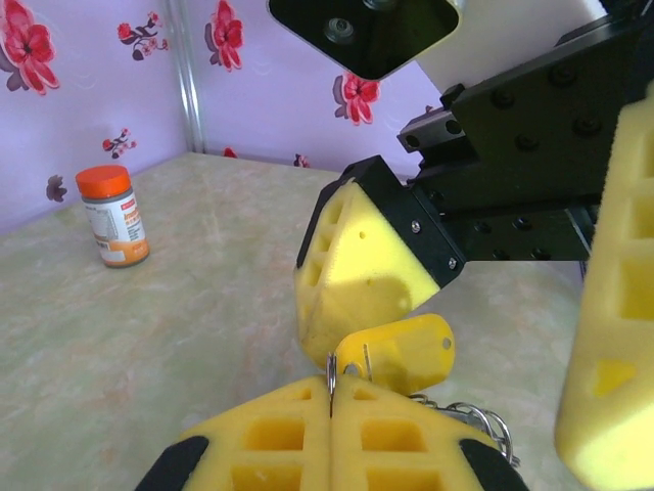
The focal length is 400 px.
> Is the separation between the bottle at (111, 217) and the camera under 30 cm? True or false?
false
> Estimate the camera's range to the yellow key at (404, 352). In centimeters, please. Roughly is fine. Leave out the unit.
11
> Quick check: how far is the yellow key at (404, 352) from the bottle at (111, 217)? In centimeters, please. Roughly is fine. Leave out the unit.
42
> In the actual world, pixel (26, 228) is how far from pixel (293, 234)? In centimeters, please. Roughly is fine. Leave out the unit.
38
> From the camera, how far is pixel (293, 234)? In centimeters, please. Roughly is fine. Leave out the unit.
53
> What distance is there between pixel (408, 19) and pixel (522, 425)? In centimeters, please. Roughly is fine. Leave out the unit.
29
